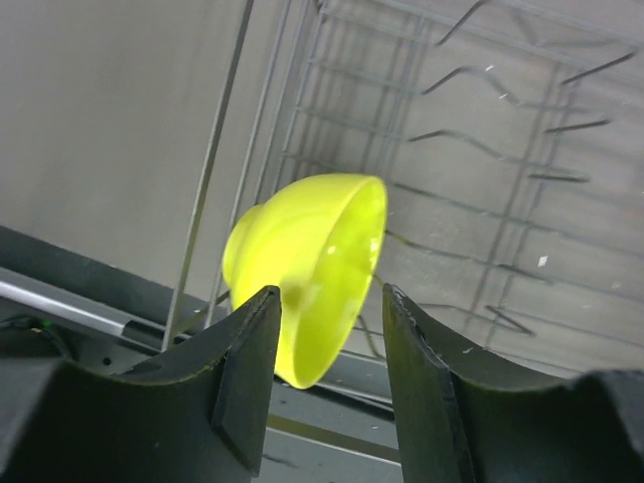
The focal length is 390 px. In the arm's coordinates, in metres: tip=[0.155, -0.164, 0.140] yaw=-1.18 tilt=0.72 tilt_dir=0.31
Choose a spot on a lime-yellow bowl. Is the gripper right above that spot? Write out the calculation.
Lime-yellow bowl: pixel (312, 252)
Spot straight below the gripper: (320, 240)
Error right in the picture: about -0.007 m
Error up in the picture: about 0.015 m, after correcting for the viewing angle (in raw pixels, the point is below the landing spot)
Picture right, in the arm's axes = (cos(yaw), sin(yaw)) = (cos(-1.18), sin(-1.18)) = (0.381, -0.925)
Picture up, in the arm's axes = (-sin(yaw), cos(yaw)) = (0.925, 0.381)
Move = error right * picture right + error up * picture up = -0.007 * (0.381, -0.925) + 0.015 * (0.925, 0.381) = (0.011, 0.012) m
New position = tip + move = (0.155, -0.164) + (0.011, 0.012) = (0.166, -0.152) m
Length of the move = sqrt(0.011^2 + 0.012^2) = 0.016 m
Lined up (within 0.02 m)? 0.016 < 0.02, so yes
